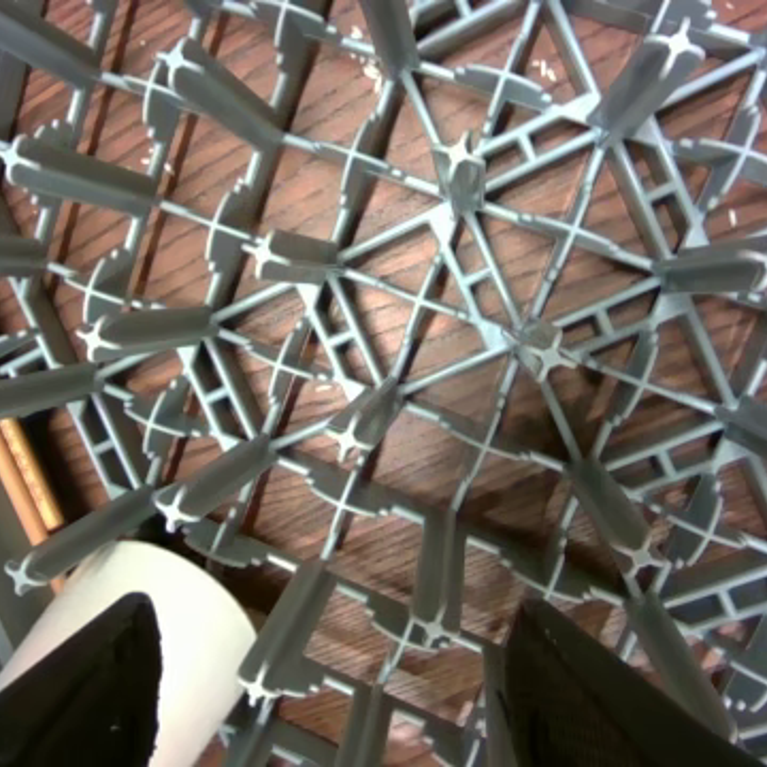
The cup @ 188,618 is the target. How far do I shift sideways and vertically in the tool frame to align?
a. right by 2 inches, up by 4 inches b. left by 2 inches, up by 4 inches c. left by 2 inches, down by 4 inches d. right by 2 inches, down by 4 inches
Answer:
c
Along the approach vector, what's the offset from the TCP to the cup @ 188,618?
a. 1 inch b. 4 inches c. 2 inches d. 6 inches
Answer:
b
